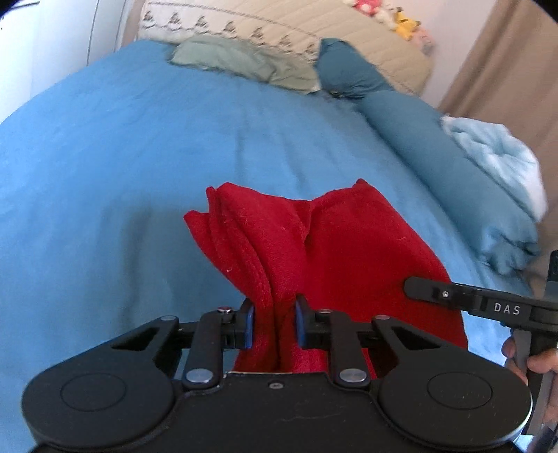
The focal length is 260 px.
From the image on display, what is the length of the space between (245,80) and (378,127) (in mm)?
560

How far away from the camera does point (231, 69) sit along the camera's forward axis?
85.3 cm

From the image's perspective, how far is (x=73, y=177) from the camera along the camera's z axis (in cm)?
27.6

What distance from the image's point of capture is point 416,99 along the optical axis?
2.899ft

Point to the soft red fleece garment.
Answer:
(349, 251)

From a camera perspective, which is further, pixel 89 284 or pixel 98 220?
pixel 98 220

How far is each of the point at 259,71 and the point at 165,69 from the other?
387 millimetres

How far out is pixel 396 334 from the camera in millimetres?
87

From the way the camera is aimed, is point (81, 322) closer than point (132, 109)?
Yes

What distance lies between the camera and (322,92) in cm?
110.7

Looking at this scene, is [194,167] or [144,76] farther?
[144,76]

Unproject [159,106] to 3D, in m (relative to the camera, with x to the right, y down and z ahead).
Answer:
(-0.266, -0.308, 0.488)

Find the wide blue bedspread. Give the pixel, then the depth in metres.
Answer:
[122, 174], 0.317 metres

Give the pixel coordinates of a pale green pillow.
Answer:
[241,59]

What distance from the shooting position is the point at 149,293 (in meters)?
0.232

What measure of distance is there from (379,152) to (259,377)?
85.4 centimetres

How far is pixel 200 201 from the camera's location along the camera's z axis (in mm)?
342

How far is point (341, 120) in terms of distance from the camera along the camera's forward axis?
863mm

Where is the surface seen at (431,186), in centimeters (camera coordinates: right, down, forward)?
(47.4, -16.9, 67.9)

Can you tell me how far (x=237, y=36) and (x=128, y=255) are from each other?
4.397 ft
